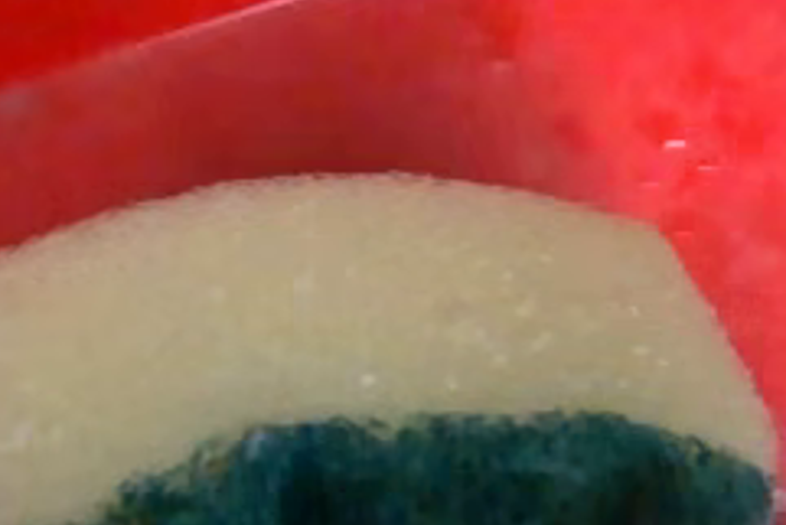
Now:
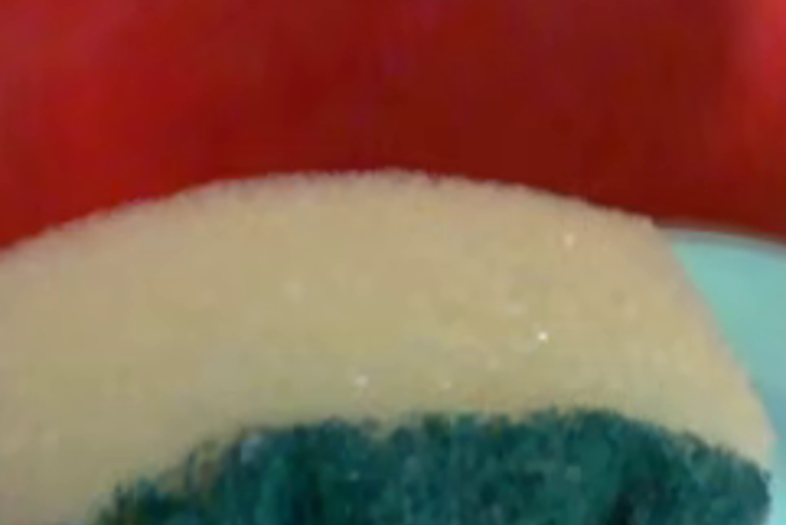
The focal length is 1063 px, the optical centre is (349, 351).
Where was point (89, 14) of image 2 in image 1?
out of view
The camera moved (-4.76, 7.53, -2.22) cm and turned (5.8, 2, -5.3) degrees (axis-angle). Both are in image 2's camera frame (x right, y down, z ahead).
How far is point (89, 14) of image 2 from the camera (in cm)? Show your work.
In image 1: out of view, so can't triangulate
Estimated depth ~ 14.3 cm
